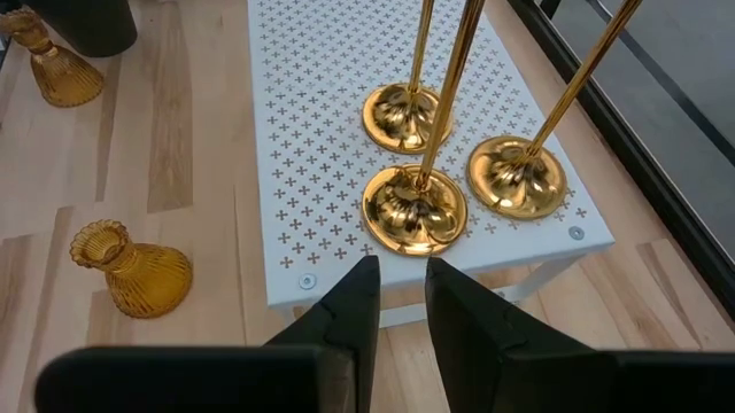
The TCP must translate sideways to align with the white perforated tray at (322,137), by 4 cm to the left.
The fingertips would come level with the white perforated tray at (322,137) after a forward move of 17 cm.
